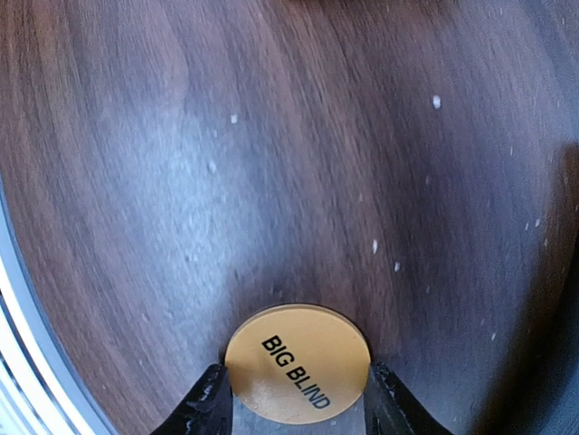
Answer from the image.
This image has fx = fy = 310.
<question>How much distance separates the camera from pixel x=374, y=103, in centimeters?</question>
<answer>Somewhere near 8.3 centimeters.</answer>
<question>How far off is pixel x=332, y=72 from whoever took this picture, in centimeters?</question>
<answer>It's 8.2 centimeters away.</answer>
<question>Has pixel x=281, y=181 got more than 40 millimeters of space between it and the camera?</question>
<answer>yes</answer>
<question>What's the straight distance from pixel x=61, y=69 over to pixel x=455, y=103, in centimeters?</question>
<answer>Somewhere around 13.6 centimeters.</answer>
